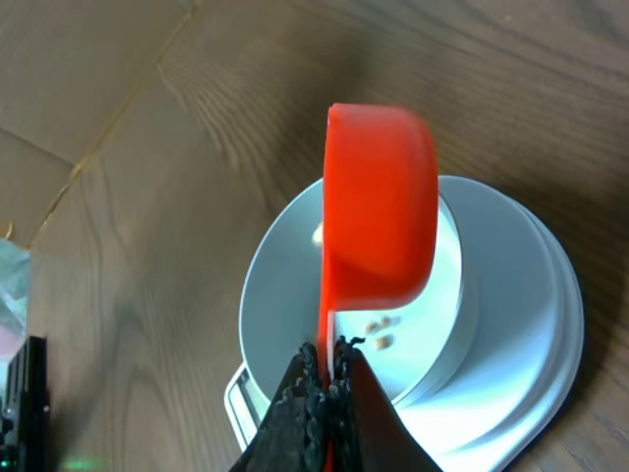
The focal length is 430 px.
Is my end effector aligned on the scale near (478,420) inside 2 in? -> No.
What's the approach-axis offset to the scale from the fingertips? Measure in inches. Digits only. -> 2
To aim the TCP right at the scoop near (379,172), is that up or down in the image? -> up
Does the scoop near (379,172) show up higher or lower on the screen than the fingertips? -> Higher.
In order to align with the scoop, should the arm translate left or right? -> right
